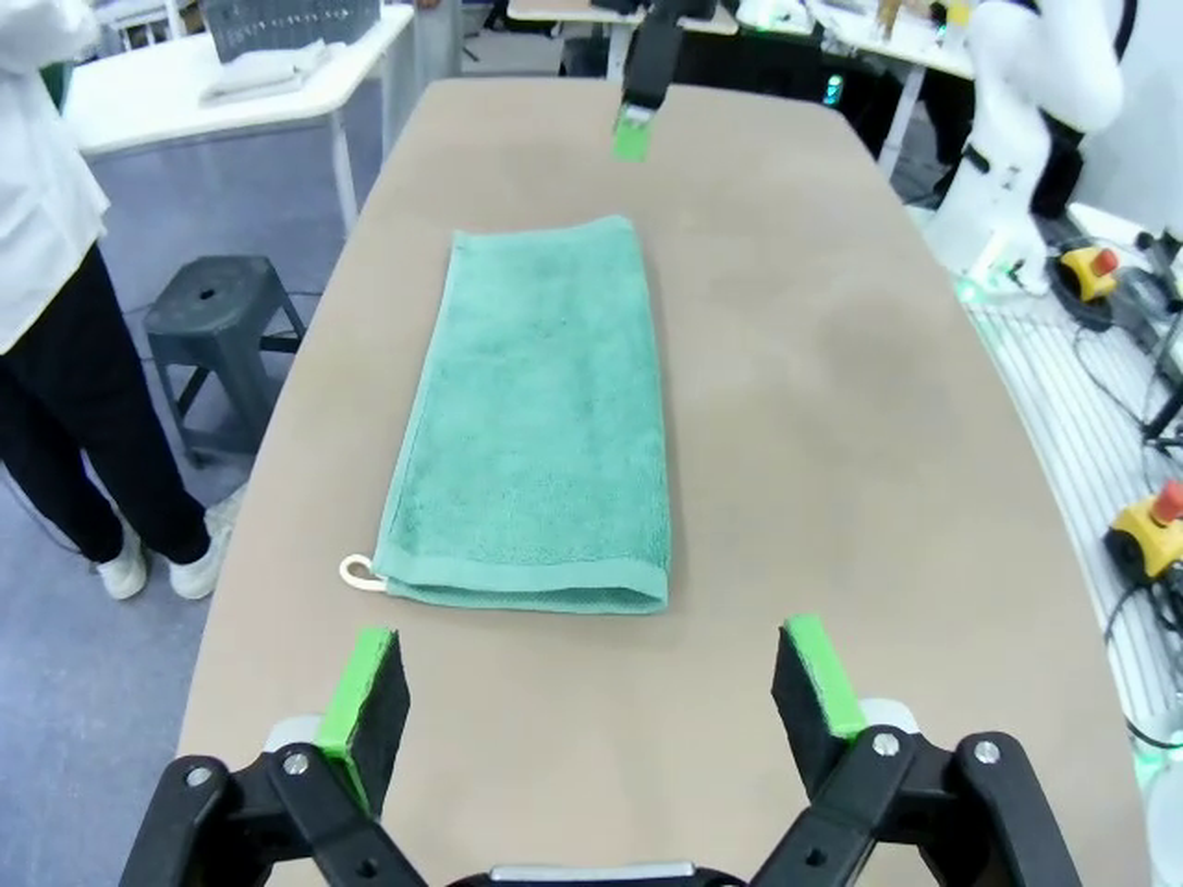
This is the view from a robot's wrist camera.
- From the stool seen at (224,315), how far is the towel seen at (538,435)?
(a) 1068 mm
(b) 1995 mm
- a
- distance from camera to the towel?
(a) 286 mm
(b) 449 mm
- b
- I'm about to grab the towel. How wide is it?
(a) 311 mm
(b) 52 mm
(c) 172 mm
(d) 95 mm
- c
